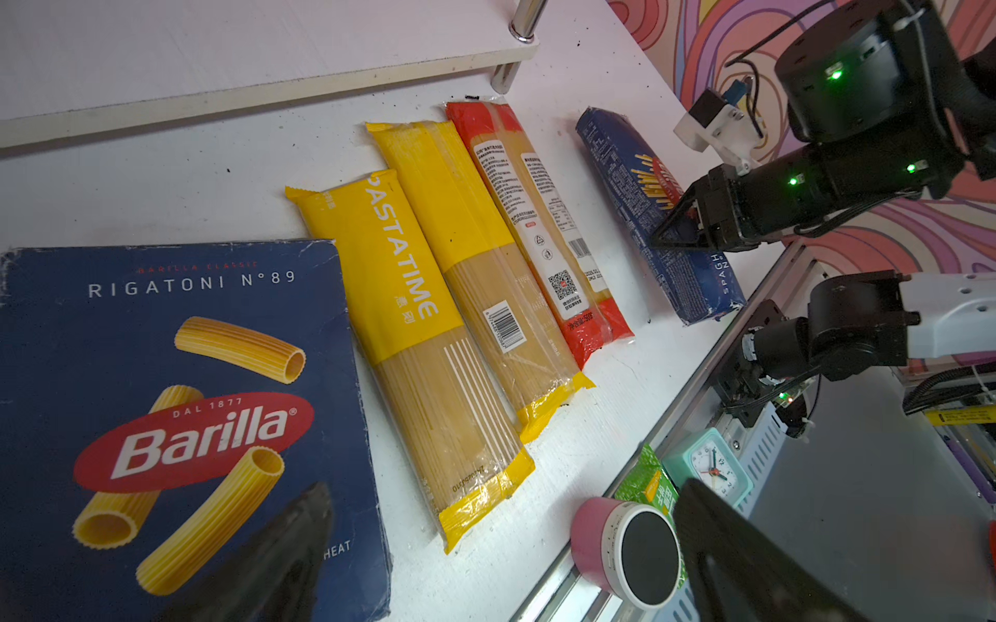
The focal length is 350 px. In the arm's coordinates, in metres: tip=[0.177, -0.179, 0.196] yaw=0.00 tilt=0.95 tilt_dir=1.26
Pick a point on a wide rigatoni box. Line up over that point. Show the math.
Wide rigatoni box: pixel (162, 377)
Spot straight below the gripper: (396, 485)
Error right in the picture ≈ -0.125 m
Error up in the picture ≈ 0.049 m
Picture right, in the arm's axes = (cos(yaw), sin(yaw)) = (cos(0.00), sin(0.00)) = (1.000, 0.000)
Picture up, in the arm's axes = (-sin(yaw), cos(yaw)) = (0.000, 1.000)
Move = error right * picture right + error up * picture up = -0.125 * (1.000, 0.000) + 0.049 * (0.000, 1.000) = (-0.125, 0.049) m
Target = tip + move = (0.177, -0.179) + (-0.125, 0.049) = (0.052, -0.130) m
Distance to move = sqrt((-0.125)^2 + 0.049^2) = 0.134 m
Lined up to begin with (within 0.02 m)? 0.134 >= 0.02, so no
